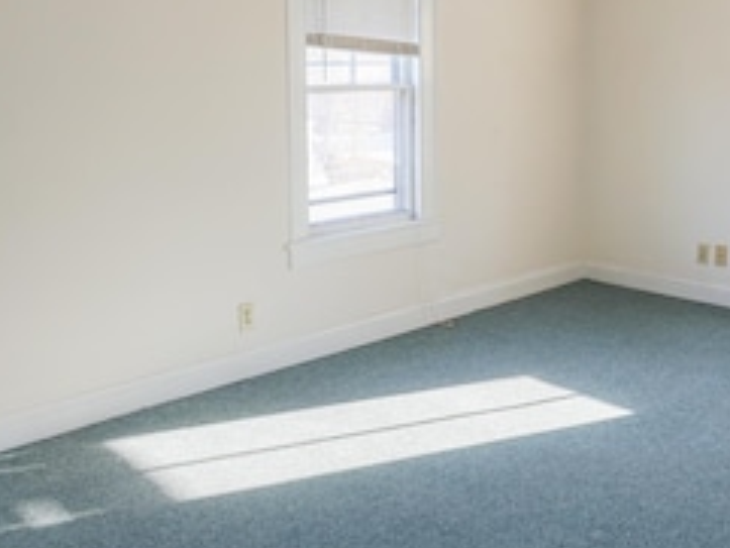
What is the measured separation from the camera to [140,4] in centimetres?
373

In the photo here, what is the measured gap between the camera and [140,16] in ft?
12.3

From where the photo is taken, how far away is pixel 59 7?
11.6 ft

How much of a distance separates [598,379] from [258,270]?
159 cm

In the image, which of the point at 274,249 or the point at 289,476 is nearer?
the point at 289,476

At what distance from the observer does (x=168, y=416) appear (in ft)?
13.0

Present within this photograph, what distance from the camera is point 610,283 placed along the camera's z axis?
580cm

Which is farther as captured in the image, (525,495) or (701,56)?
(701,56)

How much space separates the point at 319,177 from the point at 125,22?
121 cm

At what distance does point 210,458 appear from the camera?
3.55m

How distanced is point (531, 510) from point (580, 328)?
2032 millimetres

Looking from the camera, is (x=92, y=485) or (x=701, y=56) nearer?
(x=92, y=485)

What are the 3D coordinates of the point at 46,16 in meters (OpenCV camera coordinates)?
(-1.13, -0.94, 3.50)

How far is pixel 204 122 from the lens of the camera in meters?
4.01

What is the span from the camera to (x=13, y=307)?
3.65 metres

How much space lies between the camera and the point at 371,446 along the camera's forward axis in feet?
11.8

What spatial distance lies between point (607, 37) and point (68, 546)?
4063 millimetres

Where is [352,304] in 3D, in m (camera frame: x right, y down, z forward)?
(-0.04, 0.14, 4.76)

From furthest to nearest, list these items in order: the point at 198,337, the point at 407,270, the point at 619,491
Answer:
the point at 407,270
the point at 198,337
the point at 619,491

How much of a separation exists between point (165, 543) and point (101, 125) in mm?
1598

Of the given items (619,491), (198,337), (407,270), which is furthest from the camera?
(407,270)

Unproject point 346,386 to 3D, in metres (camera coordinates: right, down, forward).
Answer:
(-0.06, 0.48, 4.24)

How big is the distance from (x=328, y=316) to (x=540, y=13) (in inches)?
86.2
